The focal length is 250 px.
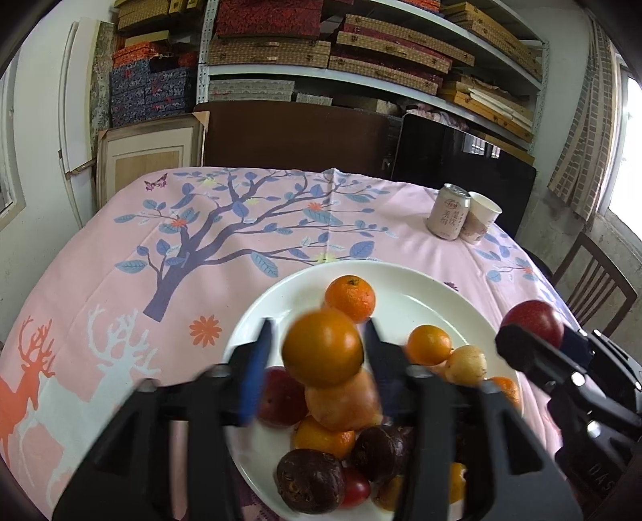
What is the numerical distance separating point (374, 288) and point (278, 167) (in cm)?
95.2

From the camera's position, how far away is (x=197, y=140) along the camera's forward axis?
0.887 m

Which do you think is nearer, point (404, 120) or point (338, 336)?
point (338, 336)

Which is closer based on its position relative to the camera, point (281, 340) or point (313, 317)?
point (313, 317)

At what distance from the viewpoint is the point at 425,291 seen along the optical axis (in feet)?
0.806

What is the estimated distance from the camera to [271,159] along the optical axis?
102.4cm

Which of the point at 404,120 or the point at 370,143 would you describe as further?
the point at 370,143

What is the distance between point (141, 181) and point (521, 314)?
0.642 m

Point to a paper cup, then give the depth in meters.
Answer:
(482, 216), 0.365 meters

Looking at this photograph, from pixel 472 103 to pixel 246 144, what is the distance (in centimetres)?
111.6

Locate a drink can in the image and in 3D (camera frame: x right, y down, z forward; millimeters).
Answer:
(448, 216), at (226, -82, 378)

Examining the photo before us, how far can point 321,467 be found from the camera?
0.291 ft

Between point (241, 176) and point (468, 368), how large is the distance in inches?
19.54

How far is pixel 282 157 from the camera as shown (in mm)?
1026

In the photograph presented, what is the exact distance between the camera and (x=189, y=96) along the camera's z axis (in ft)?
2.846

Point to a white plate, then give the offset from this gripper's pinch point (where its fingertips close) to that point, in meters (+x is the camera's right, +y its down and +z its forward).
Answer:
[401, 280], offset (0.089, -0.017, 0.121)

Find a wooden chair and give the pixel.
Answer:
(594, 288)

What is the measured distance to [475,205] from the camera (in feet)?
1.199

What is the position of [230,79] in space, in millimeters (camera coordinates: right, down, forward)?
(-391, -835, 836)

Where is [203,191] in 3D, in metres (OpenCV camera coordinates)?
(-0.210, -0.133, 0.407)

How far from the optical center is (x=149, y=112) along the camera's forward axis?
0.867m
